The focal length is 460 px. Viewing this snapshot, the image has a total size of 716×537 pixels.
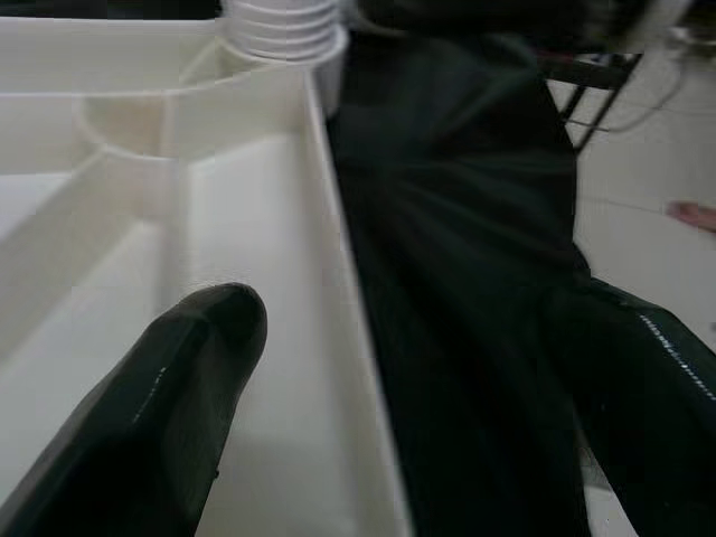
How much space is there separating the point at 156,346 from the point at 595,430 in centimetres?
7.5

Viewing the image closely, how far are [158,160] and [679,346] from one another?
18.9cm

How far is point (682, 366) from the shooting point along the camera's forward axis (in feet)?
0.207

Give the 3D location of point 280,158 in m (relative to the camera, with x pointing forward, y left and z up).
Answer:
(0.205, 0.038, 0.048)

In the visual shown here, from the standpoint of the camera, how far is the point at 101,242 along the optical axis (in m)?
0.165

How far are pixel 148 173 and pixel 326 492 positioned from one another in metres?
0.141

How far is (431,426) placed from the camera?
13.4 centimetres

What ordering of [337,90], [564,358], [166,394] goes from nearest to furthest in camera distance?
[166,394] → [564,358] → [337,90]

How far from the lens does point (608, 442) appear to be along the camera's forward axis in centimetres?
7.5

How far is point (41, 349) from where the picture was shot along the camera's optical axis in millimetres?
139

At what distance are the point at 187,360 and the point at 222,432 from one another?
2.1 cm

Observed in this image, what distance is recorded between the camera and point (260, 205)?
186 millimetres

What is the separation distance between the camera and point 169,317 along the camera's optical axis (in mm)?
73

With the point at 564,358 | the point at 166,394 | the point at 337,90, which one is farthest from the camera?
the point at 337,90

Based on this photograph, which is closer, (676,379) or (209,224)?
(676,379)

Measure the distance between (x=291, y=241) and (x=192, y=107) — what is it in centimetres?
8.0

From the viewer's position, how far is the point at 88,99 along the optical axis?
18.7 cm

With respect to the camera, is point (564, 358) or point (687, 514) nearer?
point (687, 514)

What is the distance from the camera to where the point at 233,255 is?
0.169 m

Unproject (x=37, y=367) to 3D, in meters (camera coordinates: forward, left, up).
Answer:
(0.136, 0.101, -0.032)

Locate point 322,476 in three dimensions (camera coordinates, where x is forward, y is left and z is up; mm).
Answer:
(116, 11, -55)

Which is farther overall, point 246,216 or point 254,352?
point 246,216

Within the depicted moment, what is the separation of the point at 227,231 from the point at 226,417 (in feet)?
0.352
